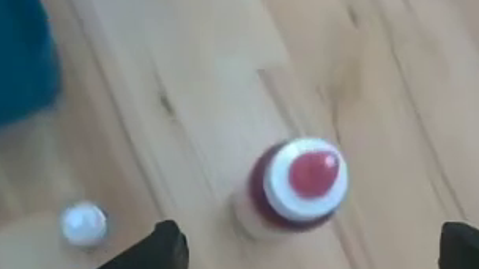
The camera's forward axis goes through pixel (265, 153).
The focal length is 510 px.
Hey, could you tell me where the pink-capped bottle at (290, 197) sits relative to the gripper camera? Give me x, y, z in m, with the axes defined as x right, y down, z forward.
(0.008, 0.014, 0.170)
